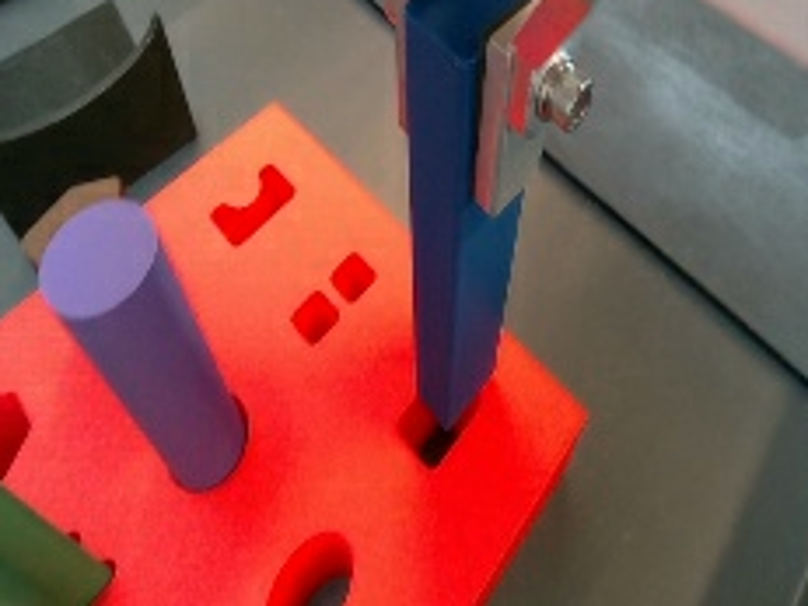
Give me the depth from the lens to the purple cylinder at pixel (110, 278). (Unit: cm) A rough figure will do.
It's about 15 cm away.
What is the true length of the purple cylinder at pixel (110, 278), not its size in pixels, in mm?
Around 99 mm long.
